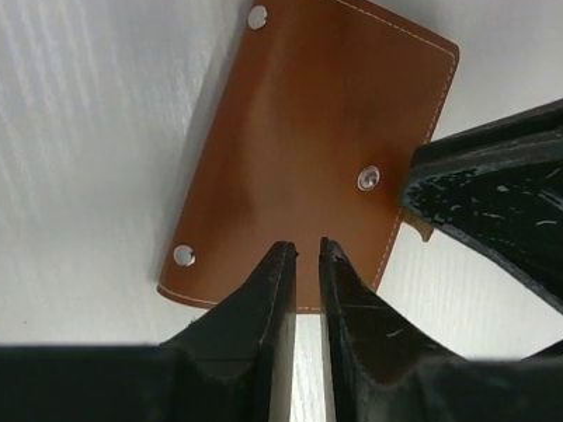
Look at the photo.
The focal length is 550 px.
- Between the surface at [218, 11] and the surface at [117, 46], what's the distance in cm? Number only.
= 3.0
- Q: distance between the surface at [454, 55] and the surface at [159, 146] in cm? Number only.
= 10.3
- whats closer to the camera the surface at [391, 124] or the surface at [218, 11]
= surface at [218, 11]
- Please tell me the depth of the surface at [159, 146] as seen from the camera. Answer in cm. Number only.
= 16.0
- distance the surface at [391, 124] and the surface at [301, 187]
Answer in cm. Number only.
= 3.7
